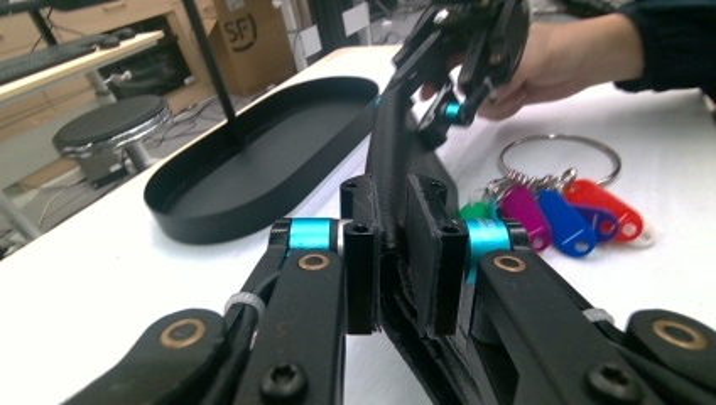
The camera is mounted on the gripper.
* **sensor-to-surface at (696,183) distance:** 25.6 cm
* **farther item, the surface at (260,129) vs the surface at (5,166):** the surface at (5,166)
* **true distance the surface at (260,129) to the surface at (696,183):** 42.3 cm
